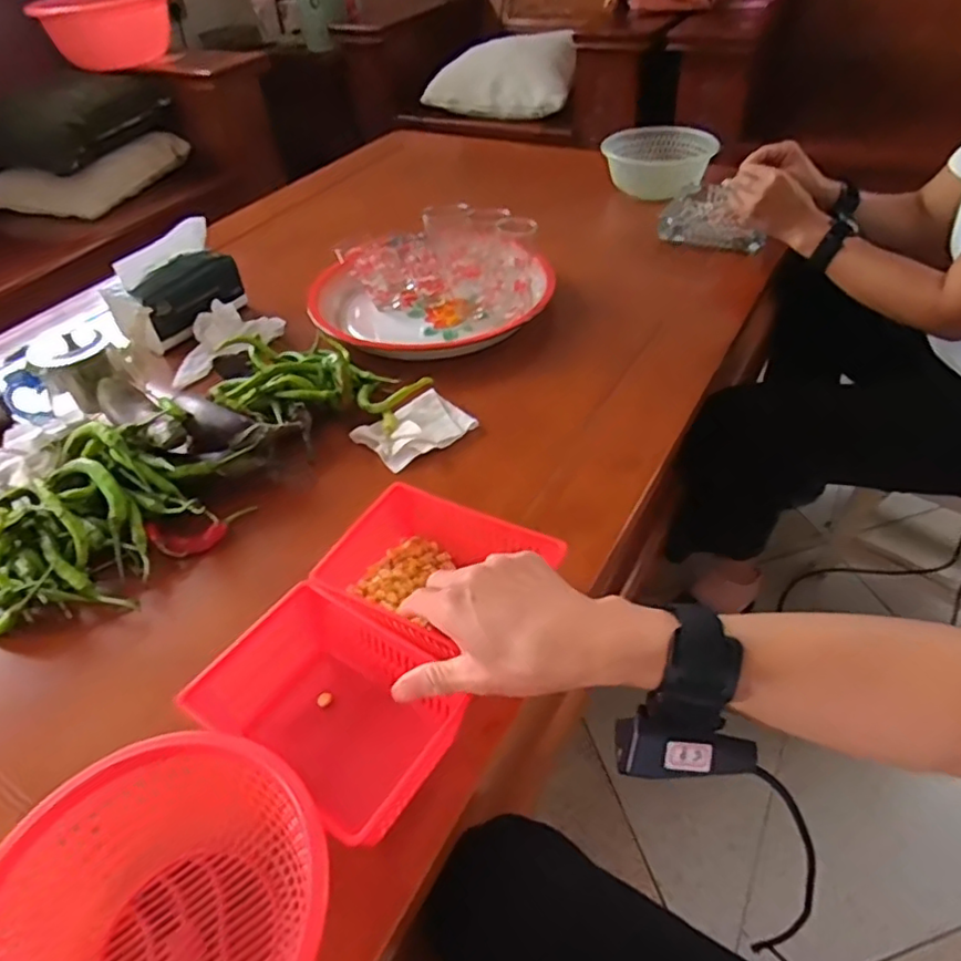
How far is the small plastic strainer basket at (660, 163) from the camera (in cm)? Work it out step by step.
Opposite edges: (599, 148), (720, 148)
Real size ≈ 20.1 cm
Size in the image = 720 - 599 = 121 px
Focal length ≈ 670 px
Distance from the camera = focal length * real size / size in the image = 670 * 20.1 / 121 = 111.3 cm
